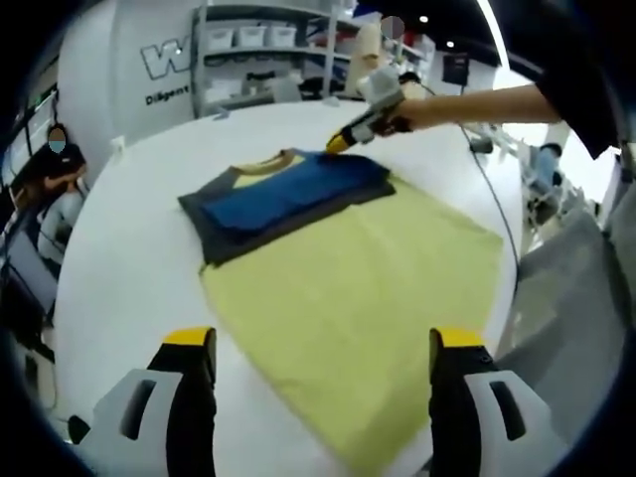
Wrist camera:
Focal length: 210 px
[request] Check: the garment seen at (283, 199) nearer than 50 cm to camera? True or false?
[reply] True
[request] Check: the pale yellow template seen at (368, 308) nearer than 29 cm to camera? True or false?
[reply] True
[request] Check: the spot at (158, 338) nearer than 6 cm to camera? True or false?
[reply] False
